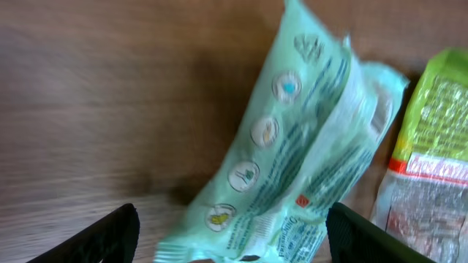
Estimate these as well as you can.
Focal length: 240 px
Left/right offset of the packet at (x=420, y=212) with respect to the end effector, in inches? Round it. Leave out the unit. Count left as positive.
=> -5
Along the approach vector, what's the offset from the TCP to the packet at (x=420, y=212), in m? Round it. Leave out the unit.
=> 0.04
